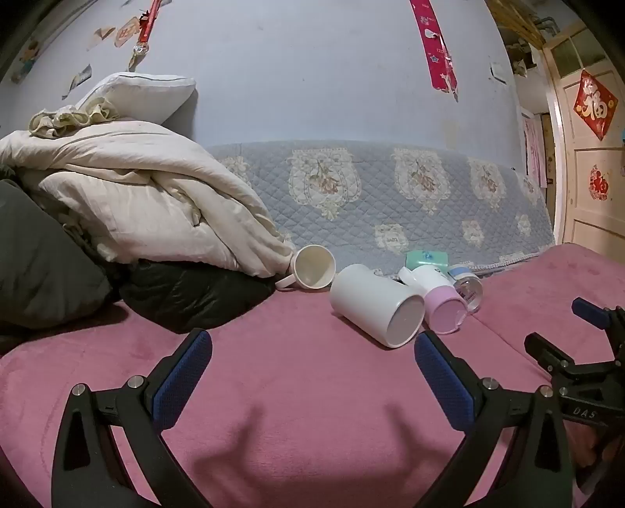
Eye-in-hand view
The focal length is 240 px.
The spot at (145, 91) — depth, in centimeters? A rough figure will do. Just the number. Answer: 35
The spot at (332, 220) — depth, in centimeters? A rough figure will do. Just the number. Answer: 61
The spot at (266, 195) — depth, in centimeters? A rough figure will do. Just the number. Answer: 61
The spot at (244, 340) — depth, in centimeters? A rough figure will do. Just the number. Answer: 28
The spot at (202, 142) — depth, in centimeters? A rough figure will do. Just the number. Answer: 65
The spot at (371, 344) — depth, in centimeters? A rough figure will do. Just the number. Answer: 28
